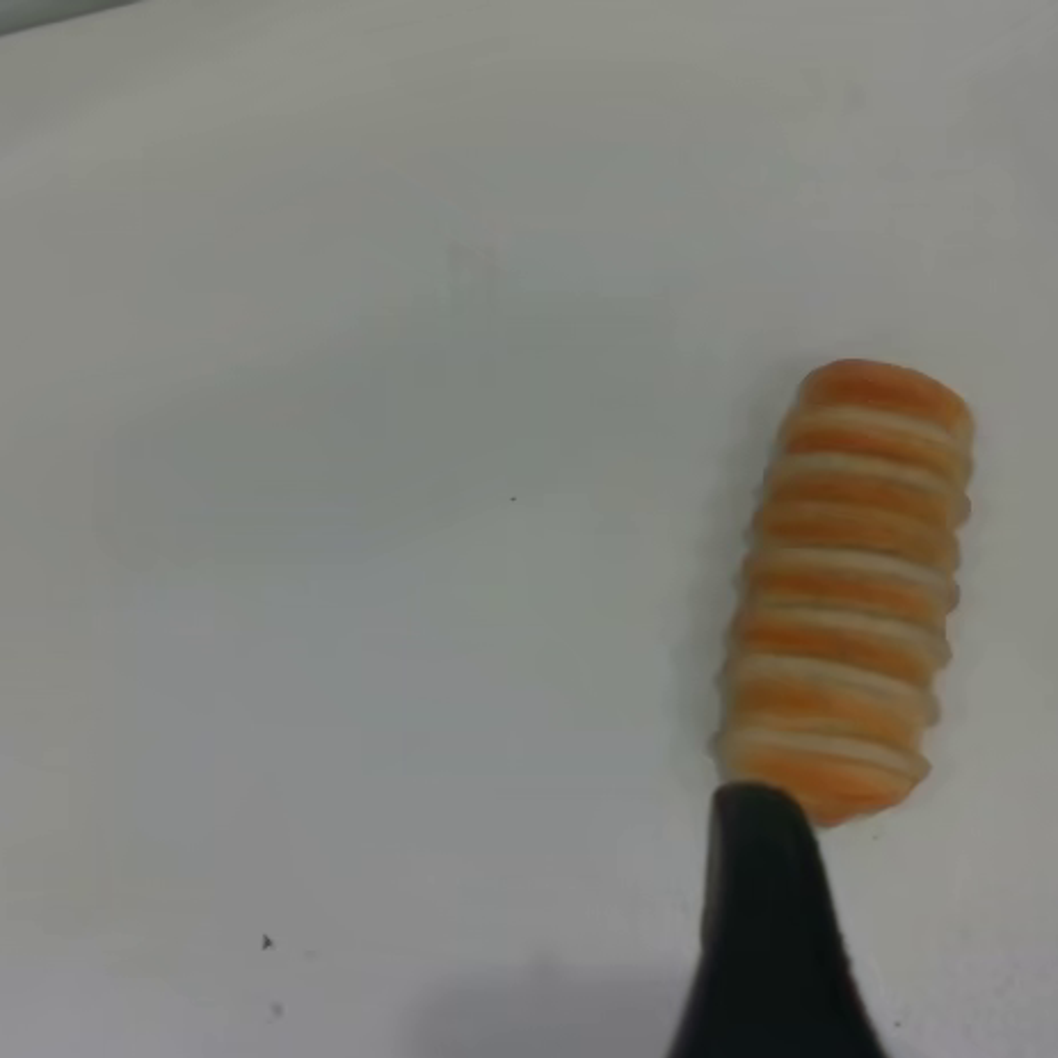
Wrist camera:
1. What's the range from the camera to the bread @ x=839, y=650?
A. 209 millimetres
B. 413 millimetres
B. 413 millimetres
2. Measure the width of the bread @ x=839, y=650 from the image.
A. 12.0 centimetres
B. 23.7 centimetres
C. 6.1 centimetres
C. 6.1 centimetres
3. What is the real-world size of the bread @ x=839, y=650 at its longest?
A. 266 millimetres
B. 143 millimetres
B. 143 millimetres
